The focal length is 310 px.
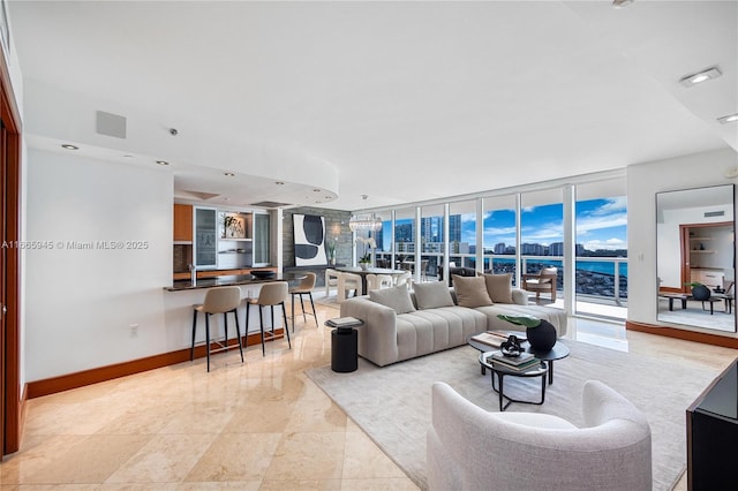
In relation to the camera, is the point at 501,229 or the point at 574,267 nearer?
the point at 574,267

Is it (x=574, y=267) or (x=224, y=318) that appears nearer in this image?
(x=224, y=318)

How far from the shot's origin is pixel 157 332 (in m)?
3.52

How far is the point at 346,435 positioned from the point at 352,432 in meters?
0.05

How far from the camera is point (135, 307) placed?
11.1 feet

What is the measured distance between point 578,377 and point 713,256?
10.1ft

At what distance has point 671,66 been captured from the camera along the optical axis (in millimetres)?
1783

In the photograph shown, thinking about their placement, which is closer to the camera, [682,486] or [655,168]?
[682,486]

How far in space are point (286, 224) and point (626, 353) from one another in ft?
24.8

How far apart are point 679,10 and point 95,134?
159 inches

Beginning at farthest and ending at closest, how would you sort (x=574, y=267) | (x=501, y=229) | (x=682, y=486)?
(x=501, y=229)
(x=574, y=267)
(x=682, y=486)

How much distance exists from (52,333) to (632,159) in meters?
7.43

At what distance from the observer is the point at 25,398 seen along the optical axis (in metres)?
2.72

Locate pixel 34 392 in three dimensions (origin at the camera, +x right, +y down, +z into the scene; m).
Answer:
(-3.03, 1.33, 2.81)

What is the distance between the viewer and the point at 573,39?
1.97 m

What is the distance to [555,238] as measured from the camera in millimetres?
6641

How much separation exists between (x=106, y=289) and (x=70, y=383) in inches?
35.7

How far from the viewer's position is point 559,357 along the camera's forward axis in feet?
8.97

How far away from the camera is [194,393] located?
2906mm

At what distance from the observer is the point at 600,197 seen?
20.4ft

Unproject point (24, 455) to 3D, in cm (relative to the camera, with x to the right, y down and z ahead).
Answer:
(-230, 140, 208)

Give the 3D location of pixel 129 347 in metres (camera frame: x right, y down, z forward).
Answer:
(-2.57, 1.09, 3.34)

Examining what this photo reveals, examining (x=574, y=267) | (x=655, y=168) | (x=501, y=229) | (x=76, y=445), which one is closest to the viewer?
(x=76, y=445)
